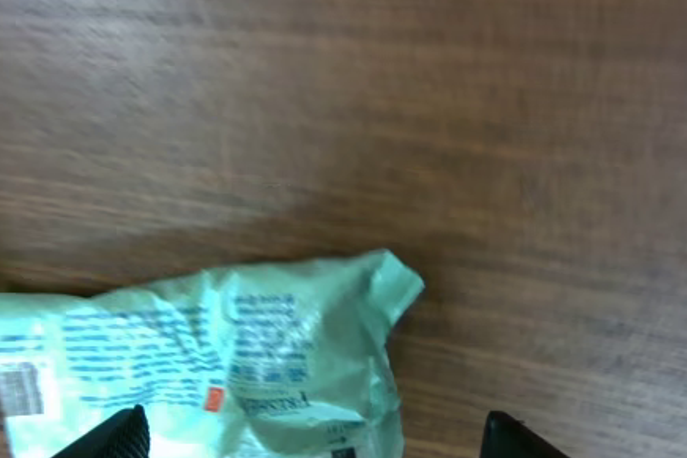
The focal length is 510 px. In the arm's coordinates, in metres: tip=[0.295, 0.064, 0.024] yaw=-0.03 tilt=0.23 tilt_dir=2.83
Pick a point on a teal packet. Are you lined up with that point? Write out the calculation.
Teal packet: at (240, 348)
Going straight down, the gripper lands at: (327, 388)
Offset right in the picture ≈ -0.020 m
Offset up in the picture ≈ 0.005 m
Picture right, in the arm's axes = (cos(yaw), sin(yaw)) = (cos(-0.03), sin(-0.03)) = (1.000, -0.030)
Picture up, in the arm's axes = (-sin(yaw), cos(yaw)) = (0.030, 1.000)
Move = offset right × picture right + offset up × picture up = -0.020 × (1.000, -0.030) + 0.005 × (0.030, 1.000) = (-0.020, 0.006) m
Target = tip + move = (0.295, 0.064) + (-0.020, 0.006) = (0.275, 0.070) m
Distance to move = √((-0.020)² + 0.006²) = 0.021 m
Lined up (within 0.02 m)? 0.021 ≥ 0.02, so no
